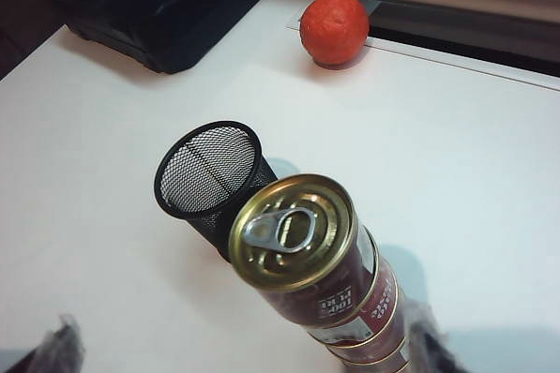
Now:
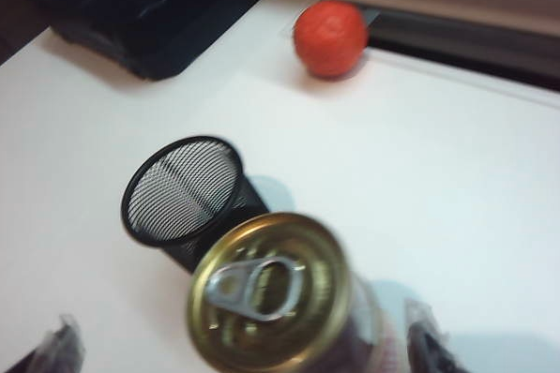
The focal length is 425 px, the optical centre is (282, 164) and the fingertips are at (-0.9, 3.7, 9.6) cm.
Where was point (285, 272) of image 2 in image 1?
[305, 218]
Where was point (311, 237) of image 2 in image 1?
[325, 192]
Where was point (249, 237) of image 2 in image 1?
[275, 195]
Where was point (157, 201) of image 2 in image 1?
[184, 181]
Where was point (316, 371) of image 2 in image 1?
[330, 284]
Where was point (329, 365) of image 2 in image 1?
[339, 281]
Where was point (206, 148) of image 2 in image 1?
[227, 132]
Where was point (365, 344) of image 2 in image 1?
[367, 271]
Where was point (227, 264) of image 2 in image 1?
[258, 215]
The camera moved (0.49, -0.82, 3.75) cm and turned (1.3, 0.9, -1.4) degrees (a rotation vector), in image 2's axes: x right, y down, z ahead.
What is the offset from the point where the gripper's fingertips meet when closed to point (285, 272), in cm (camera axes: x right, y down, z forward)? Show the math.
Match in image 1: (305, 218)
Lens distortion: small
Without the rotation = (305, 218) rotated by (-1.3, -0.9, 1.4) degrees = (297, 228)
Disparity in y = 228 - 272 = -44 px
Pixels from centre = 228 - 164 = 64 px
Depth = (focal length × move down - pixels from centre × move ahead) / disparity = (425 × (-0.82) - 64 × 3.75) / (-44) = (-348.5 - 240) / (-44) = -588.5 / (-44) = 13.4 cm
Right of the camera = (x - centre x) × depth / focal length = (285 - 282) × 13.4 / 425 = 0.1 cm
Down from the camera = (y - centre y) × depth / focal length = (272 - 164) × 13.4 / 425 = 3.4 cm
From the fingertips = (right, down, depth) - fingertips = (0.1, 3.4, 13.4) - (-0.9, 3.7, 9.6) = (1.0, -0.3, 3.8) cm
Would closing now pinch that exact spot? no
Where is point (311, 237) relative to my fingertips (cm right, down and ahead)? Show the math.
Match in image 1: (325, 192)
Lens distortion: small
Without the rotation = (325, 192) rotated by (-1.3, -0.9, 1.4) degrees = (318, 203)
Disparity in y = 203 - 237 = -34 px
Pixels from centre = 203 - 164 = 39 px
Depth = (focal length × move down - pixels from centre × move ahead) / disparity = (425 × (-0.82) - 39 × 3.75) / (-34) = (-348.5 - 146.25) / (-34) = -494.75 / (-34) = 14.6 cm
Right of the camera = (x - centre x) × depth / focal length = (311 - 282) × 14.6 / 425 = 1.0 cm
Down from the camera = (y - centre y) × depth / focal length = (237 - 164) × 14.6 / 425 = 2.5 cm
From the fingertips = (right, down, depth) - fingertips = (1.0, 2.5, 14.6) - (-0.9, 3.7, 9.6) = (1.9, -1.2, 5.0) cm
Would closing now pinch that exact spot? no
